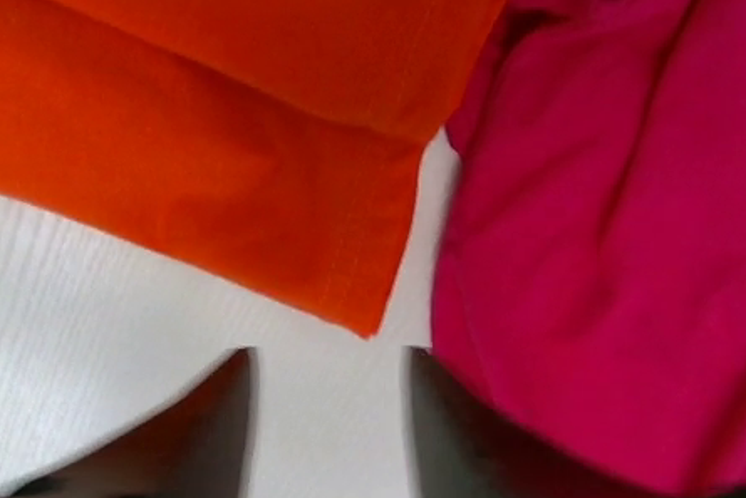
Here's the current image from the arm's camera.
Query: Is the magenta cloth @ (651, 295) left or right of the robot hand? Use a full sentence.
Result: In the photo, the magenta cloth @ (651, 295) is found to the right of the gripper.
Query: The gripper tips — how far from the orange cloth @ (210, 66)? Use a full sentence.
Result: The distance separating the orange cloth @ (210, 66) from the fingertips is 8.7 centimeters.
Query: how far forward along the approach axis is the magenta cloth @ (651, 295) relative to the finger tips
Use a full sentence.
Result: In the pointing direction, the distance still to close between the jaws and the magenta cloth @ (651, 295) is 6.2 centimeters.
